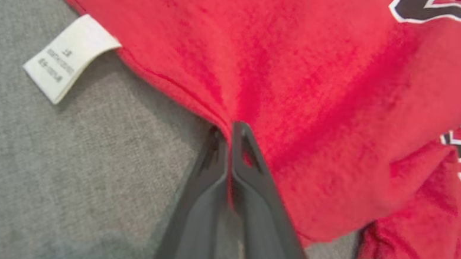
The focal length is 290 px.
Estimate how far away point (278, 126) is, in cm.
11.7
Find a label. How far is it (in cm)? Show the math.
Position in the image: (54, 69)
Opposite edges: (38, 86), (103, 28)
Span in the image = √((103 - 38)² + (86 - 28)²) = 87 px
Real span ≈ 3.4 cm
Distance from the camera = focal length × real span / span in the image = 290 × 3.4 / 87 = 11.3 cm
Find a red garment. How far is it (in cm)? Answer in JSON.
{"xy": [264, 16], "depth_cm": 13.7}
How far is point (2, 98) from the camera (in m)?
0.11
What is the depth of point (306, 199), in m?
0.10
